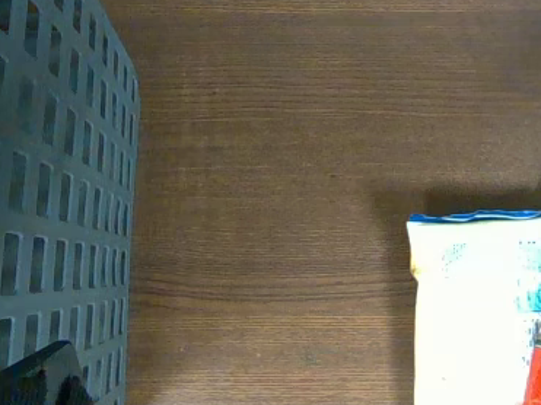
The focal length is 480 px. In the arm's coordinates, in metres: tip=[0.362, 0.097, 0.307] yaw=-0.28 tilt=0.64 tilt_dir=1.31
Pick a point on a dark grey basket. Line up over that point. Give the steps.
Dark grey basket: pixel (3, 70)
Where the gripper would land: (323, 306)
Offset right in the picture ≈ -0.139 m
Offset up in the picture ≈ 0.107 m
Picture right, in the arm's axes = (cos(yaw), sin(yaw)) = (cos(-0.28), sin(-0.28)) = (0.961, -0.276)
Picture up, in the arm's axes = (-sin(yaw), cos(yaw)) = (0.276, 0.961)
Move = offset right × picture right + offset up × picture up = -0.139 × (0.961, -0.276) + 0.107 × (0.276, 0.961) = (-0.104, 0.141) m
Goal = tip + move = (0.362, 0.097) + (-0.104, 0.141) = (0.258, 0.238) m
Length of the move = √((-0.104)² + 0.141²) = 0.175 m
Already lined up (within 0.02 m)? 0.175 ≥ 0.02, so no
